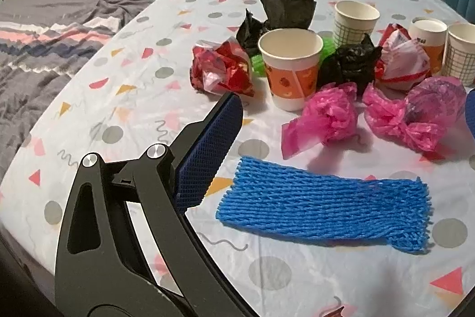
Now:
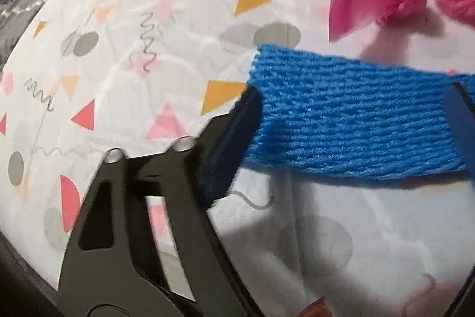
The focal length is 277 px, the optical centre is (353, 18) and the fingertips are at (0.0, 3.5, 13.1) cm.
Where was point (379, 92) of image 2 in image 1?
[313, 190]
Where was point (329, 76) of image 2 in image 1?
[284, 179]
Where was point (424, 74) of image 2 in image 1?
[343, 180]
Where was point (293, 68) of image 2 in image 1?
[262, 172]
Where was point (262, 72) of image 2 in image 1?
[243, 174]
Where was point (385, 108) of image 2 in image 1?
[316, 200]
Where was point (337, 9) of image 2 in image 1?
[288, 139]
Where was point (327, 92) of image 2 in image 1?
[282, 188]
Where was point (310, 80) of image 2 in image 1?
[272, 181]
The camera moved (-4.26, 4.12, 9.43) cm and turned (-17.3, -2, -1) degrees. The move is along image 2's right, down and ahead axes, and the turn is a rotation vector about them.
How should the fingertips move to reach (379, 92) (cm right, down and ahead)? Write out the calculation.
In image 1: (313, 190)
Lens distortion: too large to triangulate
Depth by eye ≈ 14.1 cm
Right of the camera ≈ 1.4 cm
Down from the camera ≈ 3.9 cm
From the fingertips = (right, down, depth) - fingertips = (1.4, 3.9, 14.1) - (0.0, 3.5, 13.1) = (1.4, 0.4, 1.0) cm
Would the fingertips close on that exact spot? maybe
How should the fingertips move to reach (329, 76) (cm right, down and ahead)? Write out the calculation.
In image 1: (284, 179)
Lens distortion: too large to triangulate
Depth by eye ≈ 15.0 cm
Right of the camera = (x - centre x) · depth / focal length = (329 - 353) · 15.0 / 277 = -1.3 cm
Down from the camera = (y - centre y) · depth / focal length = (76 - 18) · 15.0 / 277 = 3.1 cm
From the fingertips = (right, down, depth) - fingertips = (-1.3, 3.1, 15.0) - (0.0, 3.5, 13.1) = (-1.3, -0.4, 1.9) cm
Would the fingertips close on that exact spot? no
